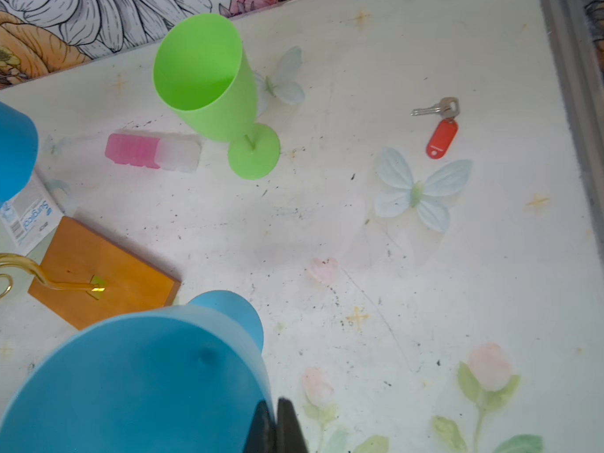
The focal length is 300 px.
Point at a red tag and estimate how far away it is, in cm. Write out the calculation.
Location: (445, 131)
Opposite edges: (431, 157), (452, 119)
Size in the image = sqrt((452 - 431)^2 + (157 - 119)^2) = 43 px
Actual size ≈ 4.8 cm
Depth = focal length * actual size / size in the image = 300 * 4.8 / 43 = 33.5 cm
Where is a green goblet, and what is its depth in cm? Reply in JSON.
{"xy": [196, 82], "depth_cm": 28.9}
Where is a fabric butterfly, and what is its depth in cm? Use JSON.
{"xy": [413, 194], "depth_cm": 34.9}
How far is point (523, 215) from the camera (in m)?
0.320
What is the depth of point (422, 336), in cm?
33.0
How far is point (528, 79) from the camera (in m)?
0.333
